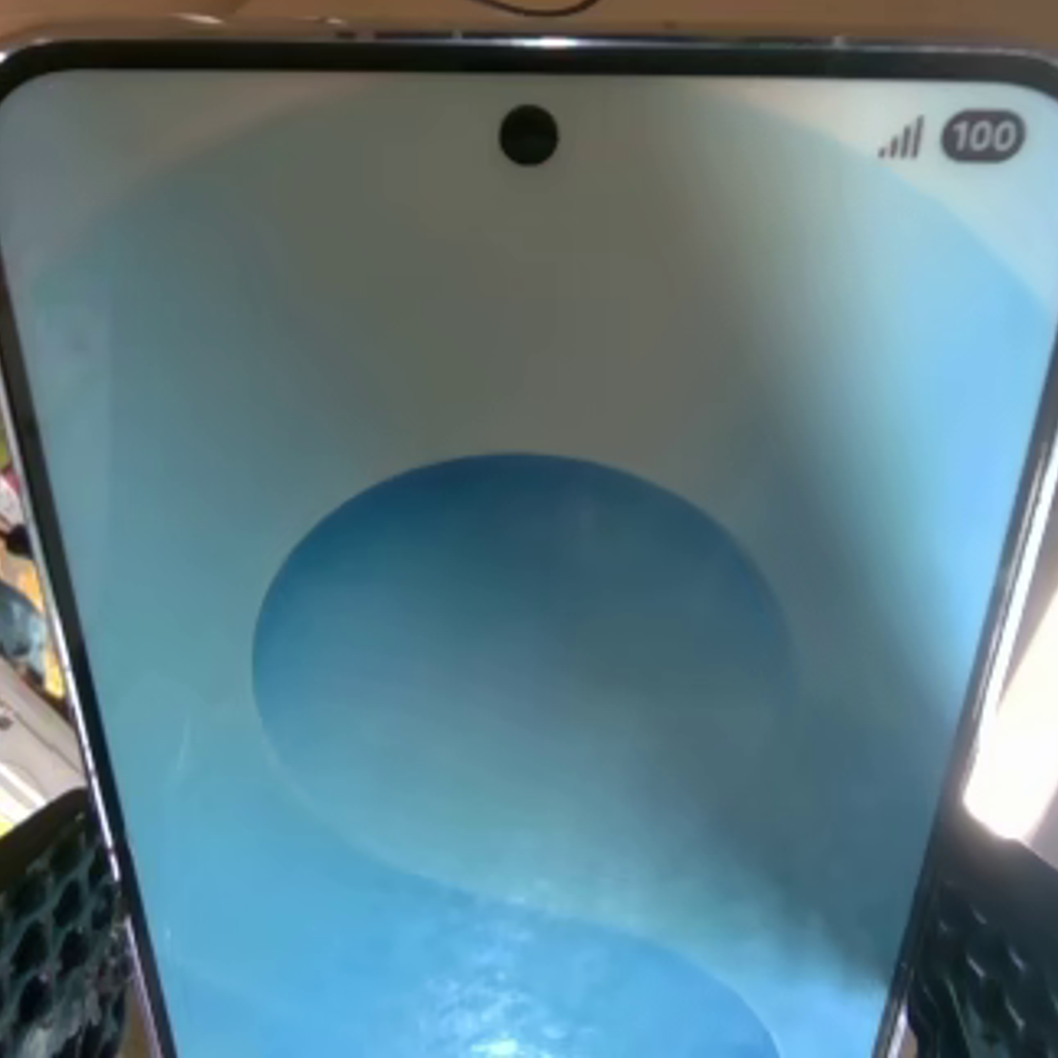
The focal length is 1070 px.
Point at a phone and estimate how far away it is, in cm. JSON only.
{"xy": [542, 342], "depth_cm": 7.0}
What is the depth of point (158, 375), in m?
0.071
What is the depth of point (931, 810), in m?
0.085
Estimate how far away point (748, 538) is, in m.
0.075
